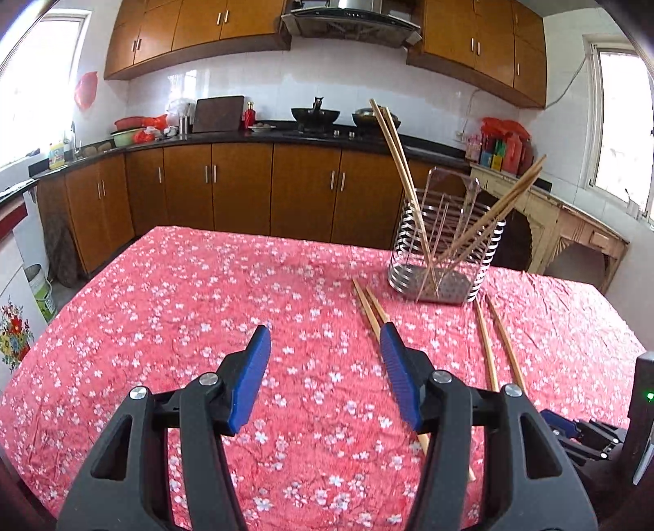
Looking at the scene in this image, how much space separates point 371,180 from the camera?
4.384ft

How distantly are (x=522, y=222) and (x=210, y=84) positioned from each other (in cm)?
238.9

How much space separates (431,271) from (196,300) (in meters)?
0.294

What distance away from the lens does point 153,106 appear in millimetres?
1506

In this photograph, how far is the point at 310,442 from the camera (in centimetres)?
15.4

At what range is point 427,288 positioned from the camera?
1.035 feet

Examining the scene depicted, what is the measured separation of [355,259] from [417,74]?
1.872 meters

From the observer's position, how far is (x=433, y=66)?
4.220 ft

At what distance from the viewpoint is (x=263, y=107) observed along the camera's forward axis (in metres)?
1.590

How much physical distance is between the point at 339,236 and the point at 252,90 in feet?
4.302

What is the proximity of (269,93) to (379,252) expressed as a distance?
1.757 metres

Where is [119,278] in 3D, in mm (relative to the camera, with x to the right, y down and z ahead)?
(-298, 19, 273)

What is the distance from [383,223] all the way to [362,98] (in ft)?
3.201

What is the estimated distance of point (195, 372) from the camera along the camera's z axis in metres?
0.190

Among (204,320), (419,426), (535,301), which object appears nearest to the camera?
(419,426)

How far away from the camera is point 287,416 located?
0.171 meters

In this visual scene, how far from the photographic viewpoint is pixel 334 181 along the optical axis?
134.7 centimetres

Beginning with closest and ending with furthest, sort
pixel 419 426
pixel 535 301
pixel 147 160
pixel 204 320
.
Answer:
pixel 419 426, pixel 204 320, pixel 535 301, pixel 147 160

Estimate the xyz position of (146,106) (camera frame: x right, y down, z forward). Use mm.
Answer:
(-1633, -1439, 1496)

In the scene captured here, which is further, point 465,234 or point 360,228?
point 360,228

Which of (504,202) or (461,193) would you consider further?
(461,193)

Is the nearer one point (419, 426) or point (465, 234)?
point (419, 426)

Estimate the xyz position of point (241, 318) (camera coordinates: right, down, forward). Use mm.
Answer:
(-93, 58, 259)
